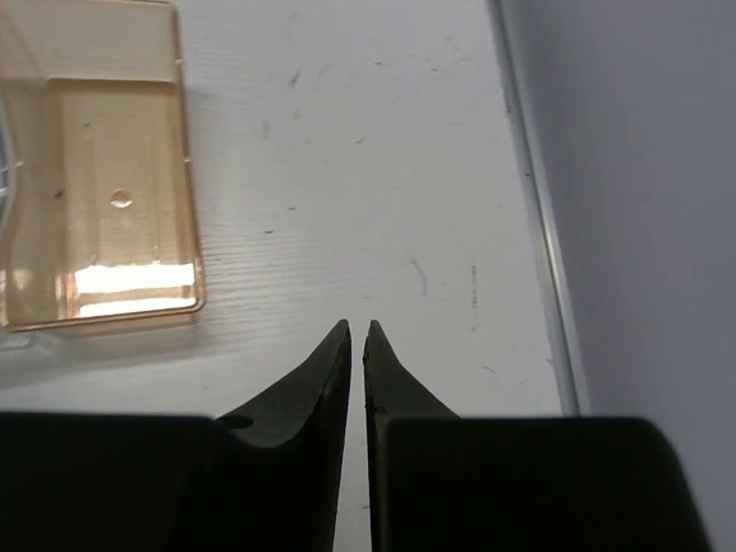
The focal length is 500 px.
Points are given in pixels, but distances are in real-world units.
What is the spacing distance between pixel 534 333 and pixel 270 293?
18.4cm

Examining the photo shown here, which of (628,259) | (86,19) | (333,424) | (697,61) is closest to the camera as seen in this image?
(333,424)

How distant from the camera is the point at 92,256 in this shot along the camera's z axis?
0.276 metres

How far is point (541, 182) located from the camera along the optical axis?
386mm

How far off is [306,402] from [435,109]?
0.318 meters

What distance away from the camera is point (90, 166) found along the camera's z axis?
28.6 centimetres

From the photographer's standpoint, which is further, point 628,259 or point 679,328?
point 628,259

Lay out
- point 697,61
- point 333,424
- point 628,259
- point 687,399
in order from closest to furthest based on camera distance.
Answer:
point 333,424 < point 697,61 < point 687,399 < point 628,259

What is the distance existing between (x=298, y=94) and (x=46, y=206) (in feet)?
0.544

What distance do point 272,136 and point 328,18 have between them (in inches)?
4.09

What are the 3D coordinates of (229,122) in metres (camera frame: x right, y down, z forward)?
(-0.088, -0.097, 0.316)

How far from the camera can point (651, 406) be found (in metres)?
0.349

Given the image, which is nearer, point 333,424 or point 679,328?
point 333,424

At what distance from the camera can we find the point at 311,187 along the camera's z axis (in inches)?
12.69

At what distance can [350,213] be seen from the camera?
32.6cm

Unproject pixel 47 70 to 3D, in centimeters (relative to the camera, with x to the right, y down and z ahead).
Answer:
(-18.2, -11.7, 28.4)

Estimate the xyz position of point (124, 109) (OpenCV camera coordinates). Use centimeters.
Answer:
(-14.5, -9.9, 29.8)

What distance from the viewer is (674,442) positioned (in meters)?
0.334

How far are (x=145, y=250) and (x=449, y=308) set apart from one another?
191 millimetres

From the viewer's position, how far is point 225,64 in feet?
1.060

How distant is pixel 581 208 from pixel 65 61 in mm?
367

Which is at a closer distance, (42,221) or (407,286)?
(42,221)

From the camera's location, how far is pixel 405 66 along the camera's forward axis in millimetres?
364
